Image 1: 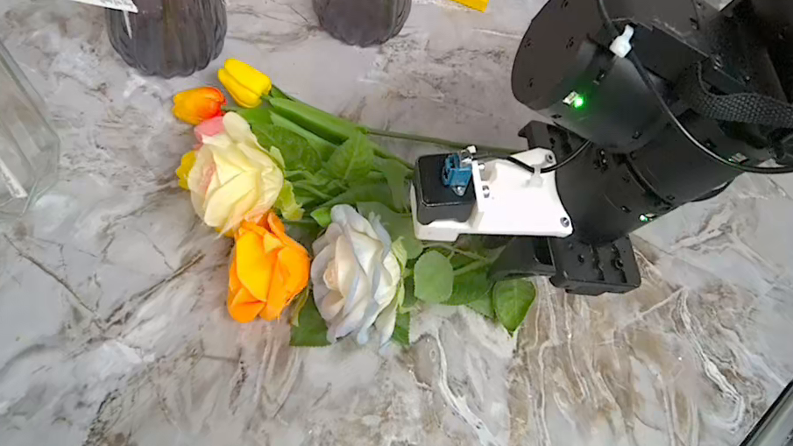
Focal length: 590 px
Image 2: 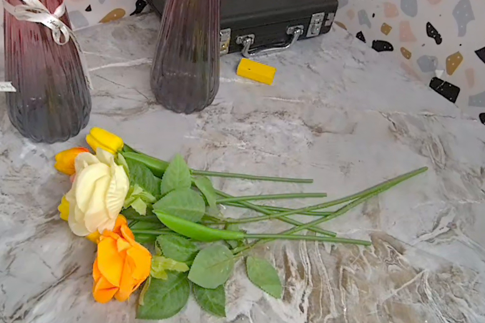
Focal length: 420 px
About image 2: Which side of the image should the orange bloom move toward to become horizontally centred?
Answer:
Right.
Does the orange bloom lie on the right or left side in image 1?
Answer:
Left.
